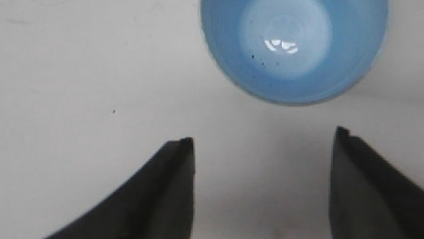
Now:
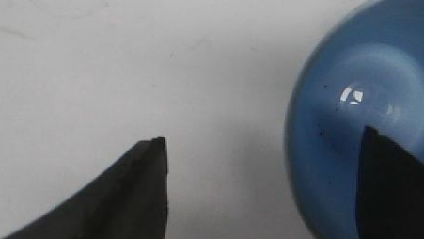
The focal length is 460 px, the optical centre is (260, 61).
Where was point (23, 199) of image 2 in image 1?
[41, 140]
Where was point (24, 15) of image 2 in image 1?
[21, 6]
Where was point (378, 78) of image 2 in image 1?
[286, 10]
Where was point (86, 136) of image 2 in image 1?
[79, 87]
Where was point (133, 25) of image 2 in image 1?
[102, 0]
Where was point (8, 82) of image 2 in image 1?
[17, 56]
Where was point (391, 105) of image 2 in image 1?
[299, 27]
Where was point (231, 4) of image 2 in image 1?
out of view
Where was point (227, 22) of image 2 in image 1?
out of view
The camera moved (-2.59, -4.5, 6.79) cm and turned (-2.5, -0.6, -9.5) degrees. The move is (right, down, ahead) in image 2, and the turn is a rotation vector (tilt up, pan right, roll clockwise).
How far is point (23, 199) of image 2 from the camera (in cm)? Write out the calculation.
Same point in image 1: (41, 140)
Lens distortion: small
Corrected for the turn = (41, 140) rotated by (2.5, 0.6, 9.5) degrees = (40, 83)
Shift in y = 83 - 199 = -116 px
Pixels from centre = 83 - 61 = 22 px
Depth = (focal length * move down - pixels from centre * move ahead) / shift = (460 * (-4.5) - 22 * 6.79) / (-116) = (-2070 - 149.38) / (-116) = -2219.38 / (-116) = 19.1 cm
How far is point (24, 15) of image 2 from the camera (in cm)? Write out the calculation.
Same point in image 1: (21, 6)
Lens distortion: small
Corrected for the turn = (21, 6) rotated by (2.5, 0.6, 9.5) degrees = (39, -53)
Shift in y = -53 - 15 = -68 px
Pixels from centre = -53 - 61 = -114 px
Depth = (focal length * move down - pixels from centre * move ahead) / shift = (460 * (-4.5) - (-114) * 6.79) / (-68) = (-2070 - (-774.06)) / (-68) = -1295.94 / (-68) = 19.1 cm
